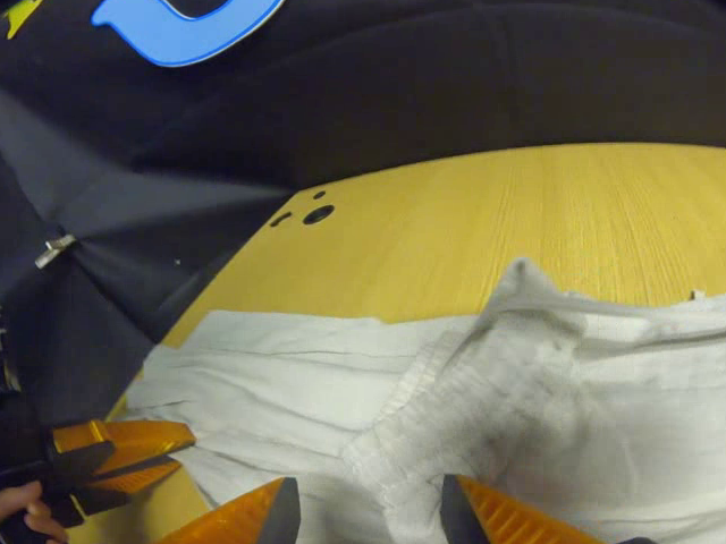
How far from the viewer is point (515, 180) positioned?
1.469ft

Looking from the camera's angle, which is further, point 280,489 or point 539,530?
point 280,489

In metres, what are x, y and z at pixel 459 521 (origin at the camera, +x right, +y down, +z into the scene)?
(0.037, 0.105, 0.102)

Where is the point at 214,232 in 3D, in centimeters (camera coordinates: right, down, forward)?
(-34.5, -11.4, 80.4)

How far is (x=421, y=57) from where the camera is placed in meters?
0.42

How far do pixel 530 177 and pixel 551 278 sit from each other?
225 mm

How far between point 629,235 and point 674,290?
88 millimetres

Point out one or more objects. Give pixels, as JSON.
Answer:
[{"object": "trousers", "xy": [600, 389]}]

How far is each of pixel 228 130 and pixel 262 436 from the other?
0.59 meters

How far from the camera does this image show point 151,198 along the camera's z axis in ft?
2.41

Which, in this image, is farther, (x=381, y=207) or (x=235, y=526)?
(x=381, y=207)

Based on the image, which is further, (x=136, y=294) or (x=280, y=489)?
(x=136, y=294)

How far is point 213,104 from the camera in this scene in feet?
1.78

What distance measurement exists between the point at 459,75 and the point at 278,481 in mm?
549

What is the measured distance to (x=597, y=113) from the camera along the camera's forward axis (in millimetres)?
407

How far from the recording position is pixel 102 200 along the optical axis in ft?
2.33

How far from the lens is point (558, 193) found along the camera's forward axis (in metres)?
0.38

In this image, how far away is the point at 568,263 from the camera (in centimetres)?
29.0
